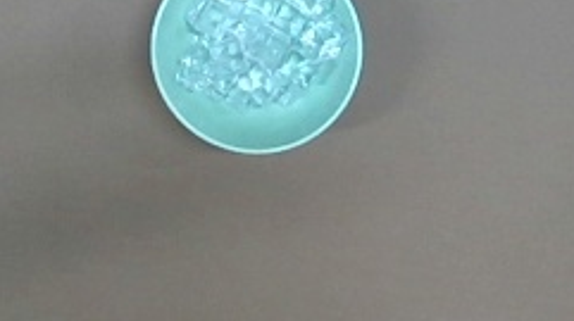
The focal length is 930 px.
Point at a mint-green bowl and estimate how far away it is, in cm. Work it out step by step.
Location: (263, 129)
Endpoints: (151, 49), (360, 49)
Size in pixels = 360 - 151 = 209 px
Real size ~ 13.5 cm
Distance = focal length * real size / size in pixels = 930 * 13.5 / 209 = 60.1 cm
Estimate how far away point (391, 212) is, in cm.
65.5
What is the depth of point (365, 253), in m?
0.658
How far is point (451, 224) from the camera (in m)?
0.657
